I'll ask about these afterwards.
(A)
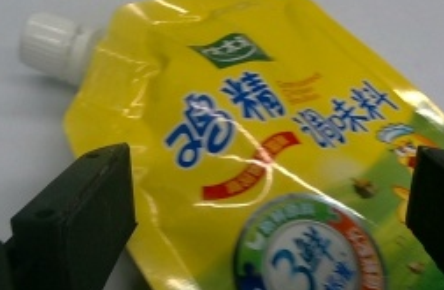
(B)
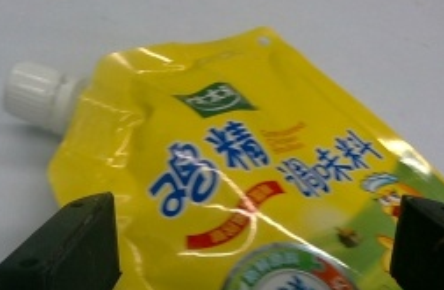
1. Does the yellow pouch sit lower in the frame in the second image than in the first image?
Yes.
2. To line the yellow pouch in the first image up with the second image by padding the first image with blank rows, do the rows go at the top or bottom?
Top.
